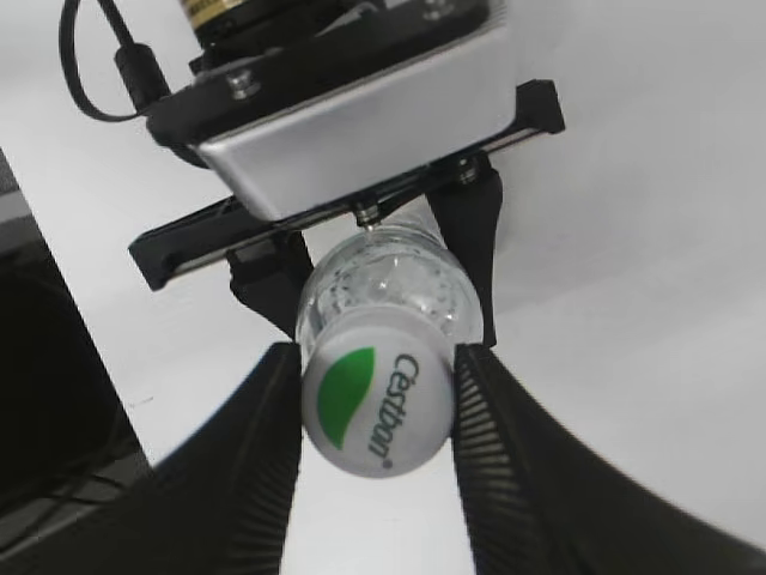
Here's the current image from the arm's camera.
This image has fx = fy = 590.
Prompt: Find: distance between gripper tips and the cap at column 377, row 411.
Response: 1.5 cm

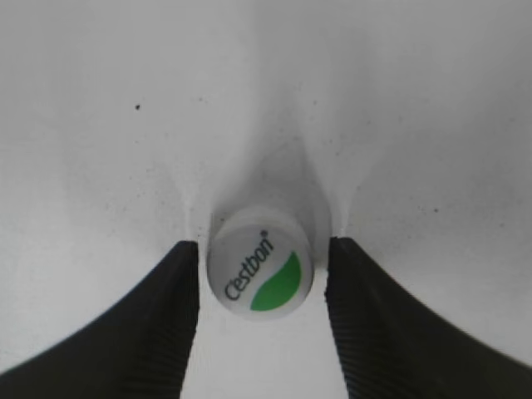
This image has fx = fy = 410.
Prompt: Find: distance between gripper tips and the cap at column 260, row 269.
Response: 1.0 cm

